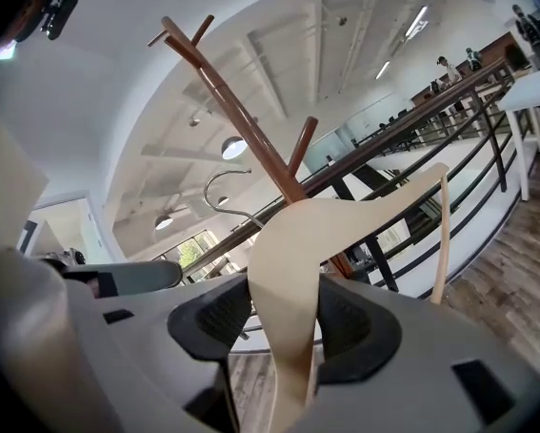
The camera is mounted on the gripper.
Operator: Between the brown coat rack at pixel (253, 133) and the point at (340, 186), what's the distance (meters)?
Robot: 0.55
Operator: Can you tell how far the point at (161, 146) is from the camera (meters)?
Robot: 2.74
Operator: Estimate how far from the lens the brown coat rack at pixel (253, 133) is. (in meters)
Robot: 0.21
Operator: Pick the nearer of the point at (340, 186) and the point at (248, 162).
Robot: point at (340, 186)
Operator: Answer this for the image: the point at (253, 96) closer to the camera than the point at (267, 305)? (yes/no)
Robot: no
Operator: camera to the point at (214, 141) distance pls
(in meters)
Robot: 4.04
